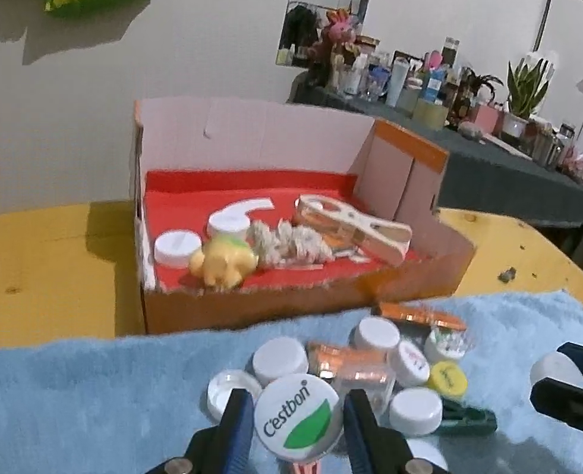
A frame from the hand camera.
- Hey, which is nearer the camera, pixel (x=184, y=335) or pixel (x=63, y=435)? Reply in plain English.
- From the camera's viewpoint, the closer of pixel (x=184, y=335) and pixel (x=63, y=435) is pixel (x=63, y=435).
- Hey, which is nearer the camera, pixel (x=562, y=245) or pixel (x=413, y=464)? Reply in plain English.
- From the camera's viewpoint, the closer of pixel (x=562, y=245) and pixel (x=413, y=464) is pixel (x=413, y=464).
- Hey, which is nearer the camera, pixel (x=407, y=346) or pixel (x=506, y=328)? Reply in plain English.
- From the camera's viewpoint, the closer of pixel (x=407, y=346) and pixel (x=506, y=328) is pixel (x=407, y=346).
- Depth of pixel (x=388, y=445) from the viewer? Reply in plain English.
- The z-distance from the camera to pixel (x=388, y=445) is 7.9 cm.
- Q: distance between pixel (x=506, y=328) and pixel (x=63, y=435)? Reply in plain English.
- Taking depth into account, pixel (x=506, y=328) and pixel (x=63, y=435) are 35.4 cm apart.
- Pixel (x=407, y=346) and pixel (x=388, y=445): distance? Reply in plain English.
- The actual distance between pixel (x=407, y=346) and pixel (x=388, y=445) is close to 15.1 cm.
